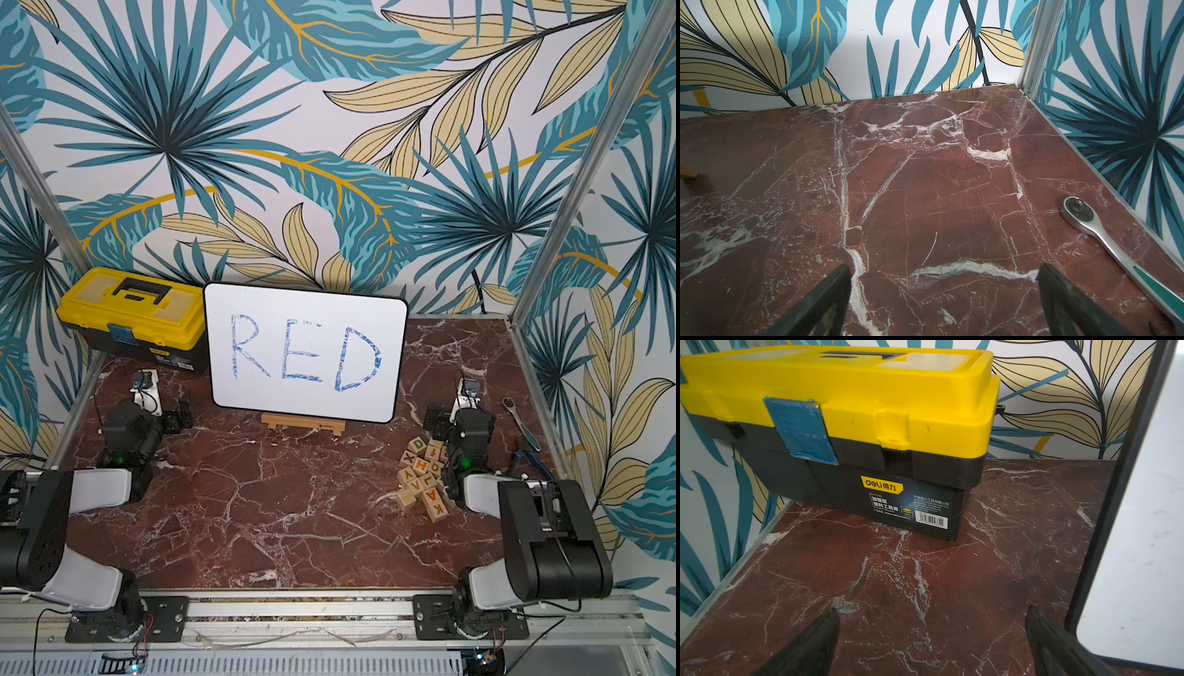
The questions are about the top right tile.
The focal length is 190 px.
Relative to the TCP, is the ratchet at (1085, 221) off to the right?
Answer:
yes
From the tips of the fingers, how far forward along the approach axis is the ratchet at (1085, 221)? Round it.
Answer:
about 4 inches
